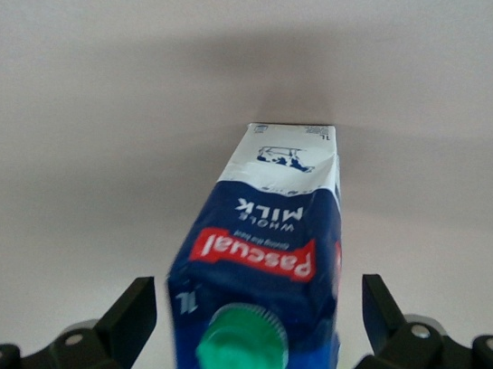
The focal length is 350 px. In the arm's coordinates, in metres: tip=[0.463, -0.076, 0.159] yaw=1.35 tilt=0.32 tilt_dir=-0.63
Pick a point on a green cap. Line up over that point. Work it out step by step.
Green cap: pixel (245, 336)
Going straight down, the gripper lands at: (259, 280)
Offset right in the image: about 0.000 m
Offset up in the image: about 0.000 m
Image right, in the arm's axes = (cos(yaw), sin(yaw)) = (cos(1.35), sin(1.35)) = (0.219, 0.976)
Image up, in the arm's axes = (-sin(yaw), cos(yaw)) = (-0.976, 0.219)
Move = offset right * image right + offset up * image up = 0.000 * (0.219, 0.976) + 0.000 * (-0.976, 0.219) = (0.000, 0.000) m
Target = tip + move = (0.463, -0.076) + (0.000, 0.000) = (0.463, -0.076) m
Length of the move = sqrt(0.000^2 + 0.000^2) = 0.000 m
Lined up already (within 0.02 m)? 0.000 < 0.02, so yes
